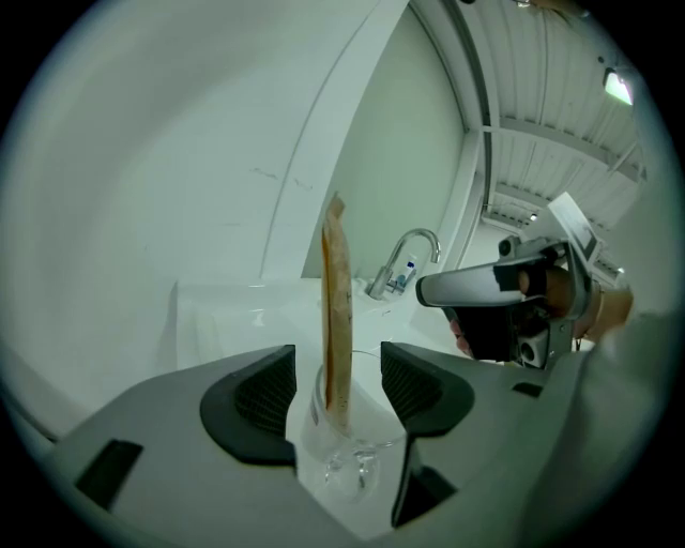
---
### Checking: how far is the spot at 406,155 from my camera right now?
~67 centimeters

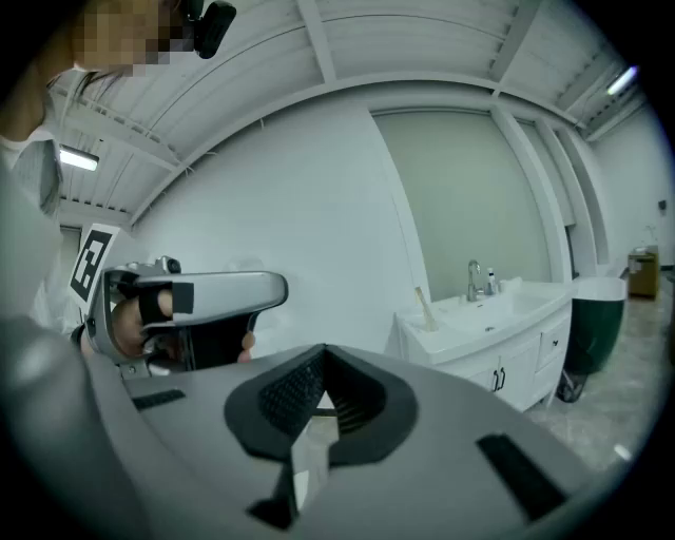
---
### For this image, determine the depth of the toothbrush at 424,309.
~67 centimeters

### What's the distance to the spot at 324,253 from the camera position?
~102 centimeters

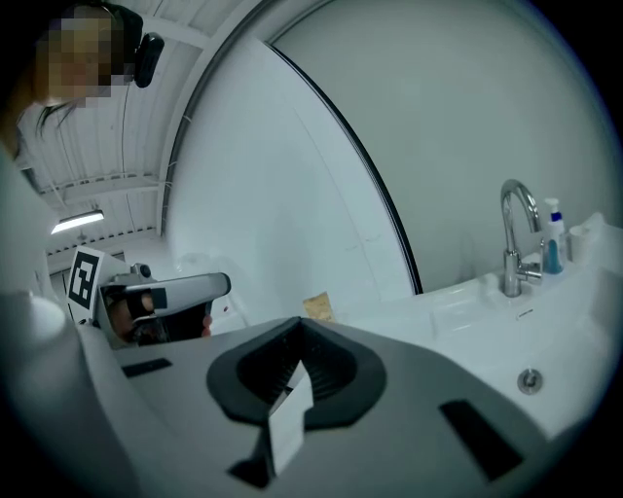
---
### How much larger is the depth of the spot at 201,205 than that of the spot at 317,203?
~50 centimeters

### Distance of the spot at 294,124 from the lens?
~43 centimeters

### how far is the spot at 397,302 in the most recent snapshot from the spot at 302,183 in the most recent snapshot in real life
~47 centimeters

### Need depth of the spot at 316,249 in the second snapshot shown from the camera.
~103 centimeters

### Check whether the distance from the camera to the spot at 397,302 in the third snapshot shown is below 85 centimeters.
Yep

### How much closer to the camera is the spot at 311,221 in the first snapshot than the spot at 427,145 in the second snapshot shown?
72 centimeters

